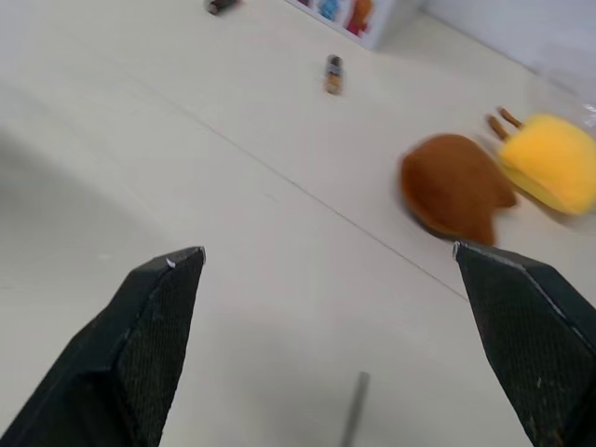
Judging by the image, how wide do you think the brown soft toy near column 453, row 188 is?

9.1 centimetres

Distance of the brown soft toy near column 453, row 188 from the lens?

29.3 centimetres

